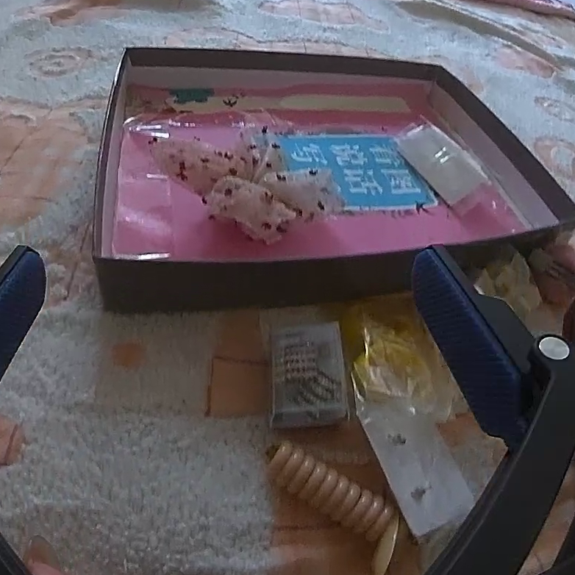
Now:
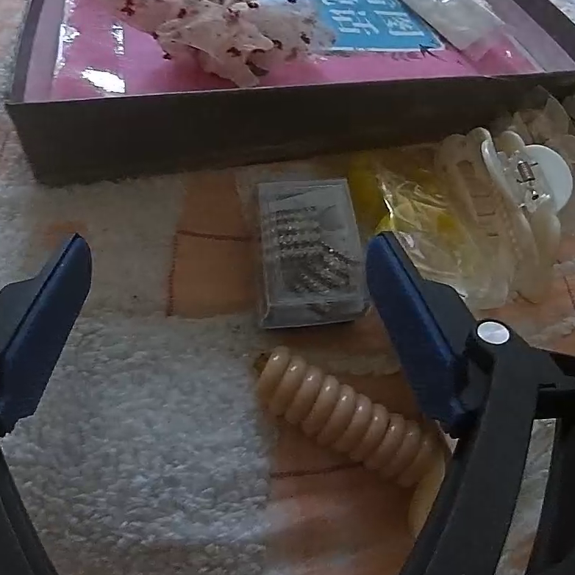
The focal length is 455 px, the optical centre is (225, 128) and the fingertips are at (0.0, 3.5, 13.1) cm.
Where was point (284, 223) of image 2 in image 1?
[290, 355]
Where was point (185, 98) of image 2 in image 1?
[229, 265]
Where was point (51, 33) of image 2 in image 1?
[113, 181]
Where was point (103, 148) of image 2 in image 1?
[165, 295]
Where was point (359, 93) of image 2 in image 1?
[356, 263]
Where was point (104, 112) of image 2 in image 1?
[167, 270]
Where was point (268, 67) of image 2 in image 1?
[290, 227]
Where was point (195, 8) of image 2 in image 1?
[238, 186]
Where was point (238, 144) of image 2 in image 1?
[263, 295]
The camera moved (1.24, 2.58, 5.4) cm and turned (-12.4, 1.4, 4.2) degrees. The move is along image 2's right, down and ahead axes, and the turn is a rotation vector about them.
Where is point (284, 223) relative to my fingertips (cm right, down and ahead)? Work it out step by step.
Same point in image 1: (290, 355)
Lens distortion: too large to triangulate
Depth ≈ 12.9 cm
Right of the camera = (x - centre x) × depth / focal length = (284 - 225) × 12.9 / 455 = 1.7 cm
Down from the camera = (y - centre y) × depth / focal length = (223 - 128) × 12.9 / 455 = 2.7 cm
From the fingertips = (right, down, depth) - fingertips = (1.7, 2.7, 12.9) - (0.0, 3.5, 13.1) = (1.7, -0.8, -0.2) cm
Between the fingers? yes
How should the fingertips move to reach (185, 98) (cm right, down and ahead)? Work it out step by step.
Same point in image 1: (229, 265)
Lens distortion: too large to triangulate
Depth ≈ 14.1 cm
Right of the camera = (x - centre x) × depth / focal length = (185 - 225) × 14.1 / 455 = -1.2 cm
Down from the camera = (y - centre y) × depth / focal length = (98 - 128) × 14.1 / 455 = -0.9 cm
From the fingertips = (right, down, depth) - fingertips = (-1.2, -0.9, 14.1) - (0.0, 3.5, 13.1) = (-1.2, -4.4, 1.0) cm
Between the fingers? no
